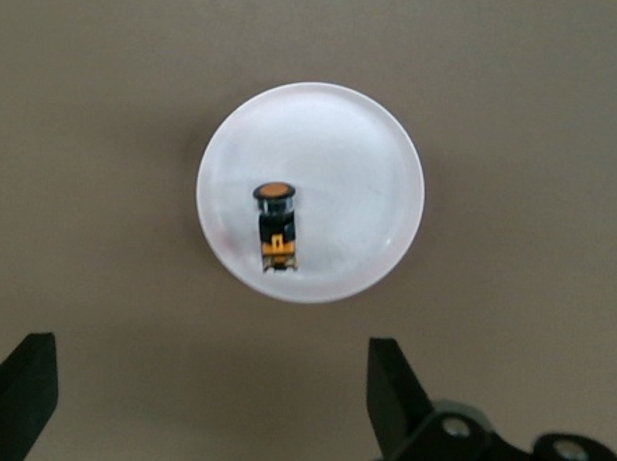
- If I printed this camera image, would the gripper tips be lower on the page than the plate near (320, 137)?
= yes
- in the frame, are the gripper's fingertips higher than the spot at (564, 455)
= yes
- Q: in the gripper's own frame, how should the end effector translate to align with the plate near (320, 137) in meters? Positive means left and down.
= (-0.068, -0.044)
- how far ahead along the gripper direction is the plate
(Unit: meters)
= 0.271
